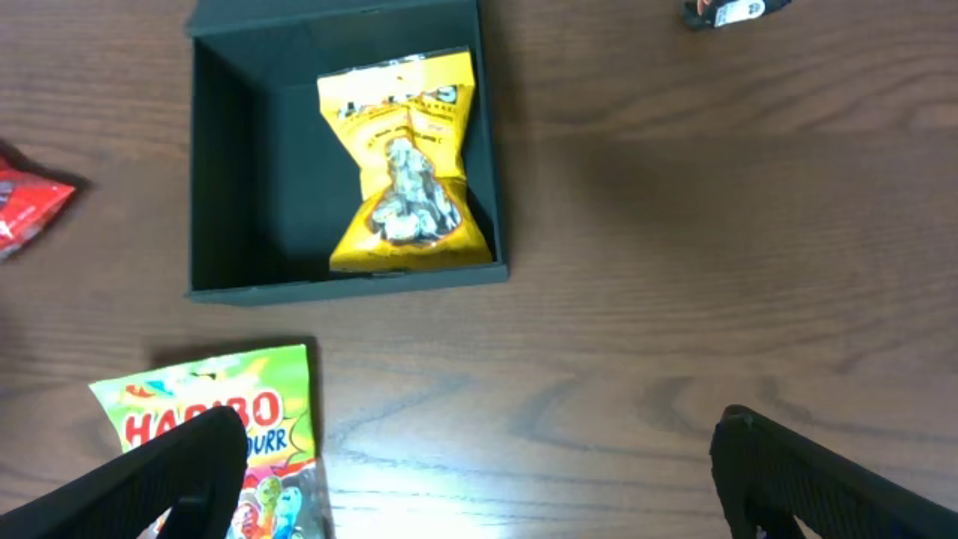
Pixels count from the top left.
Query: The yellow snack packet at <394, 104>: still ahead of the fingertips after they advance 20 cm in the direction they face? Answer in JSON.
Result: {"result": true}
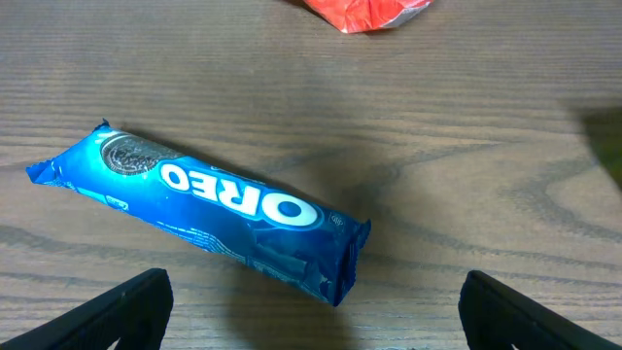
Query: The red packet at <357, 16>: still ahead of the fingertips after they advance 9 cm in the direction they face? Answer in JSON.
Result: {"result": true}
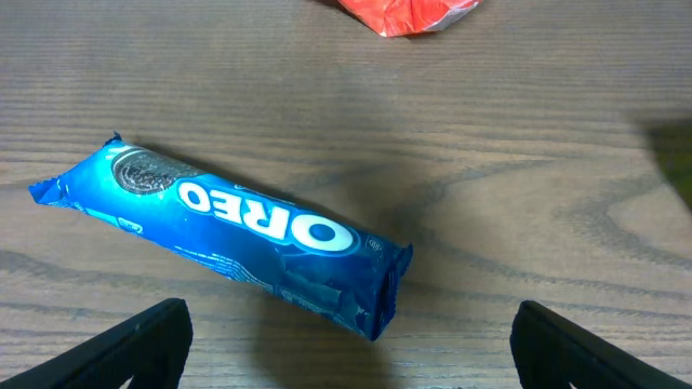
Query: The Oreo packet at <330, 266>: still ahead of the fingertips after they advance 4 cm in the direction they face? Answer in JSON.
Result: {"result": true}
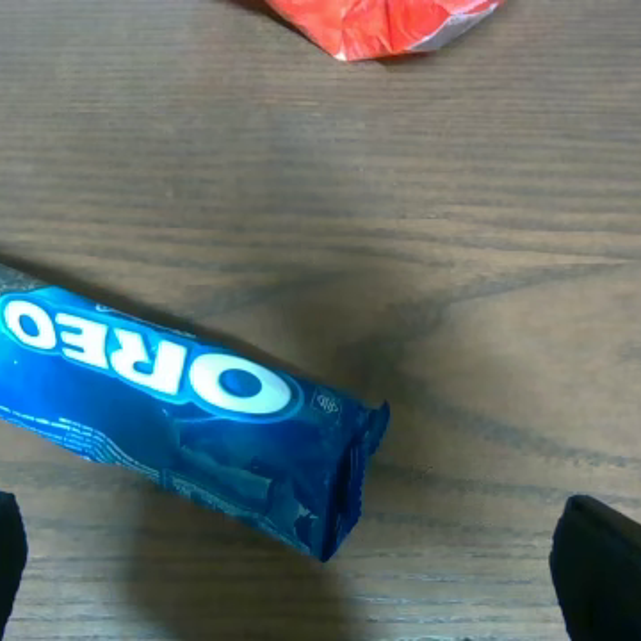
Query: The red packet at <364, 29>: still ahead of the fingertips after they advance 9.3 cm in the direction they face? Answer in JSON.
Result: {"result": true}
